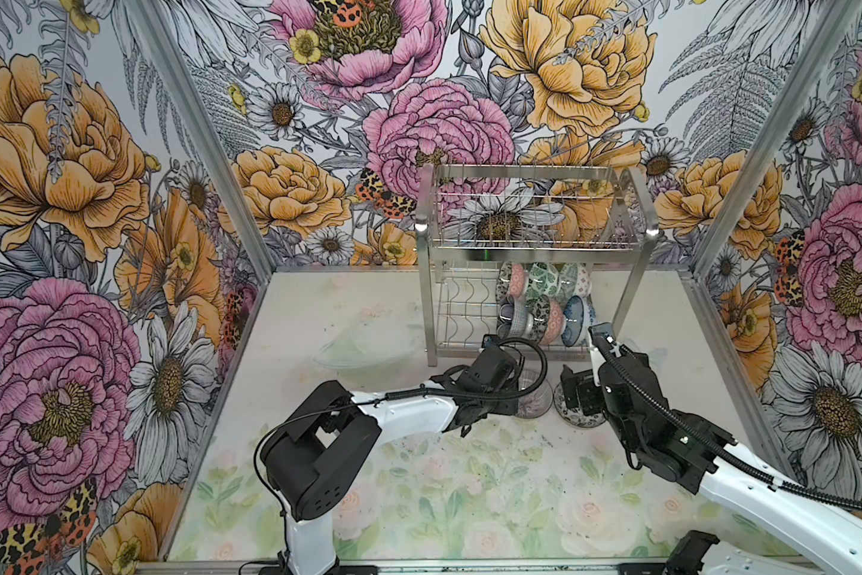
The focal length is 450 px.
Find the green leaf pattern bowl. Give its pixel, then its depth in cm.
(541, 276), 112.8 cm
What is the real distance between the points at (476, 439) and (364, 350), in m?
0.33
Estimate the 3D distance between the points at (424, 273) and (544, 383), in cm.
28.7
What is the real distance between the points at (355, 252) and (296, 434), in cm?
79.2
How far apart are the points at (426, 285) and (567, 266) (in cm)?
43.5
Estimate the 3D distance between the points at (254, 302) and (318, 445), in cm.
81.6
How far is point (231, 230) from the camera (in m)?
1.09
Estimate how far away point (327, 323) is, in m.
1.11
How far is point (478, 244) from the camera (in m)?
1.21
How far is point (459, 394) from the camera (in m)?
0.68
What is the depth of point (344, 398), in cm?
52.7
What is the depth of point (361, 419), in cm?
49.8
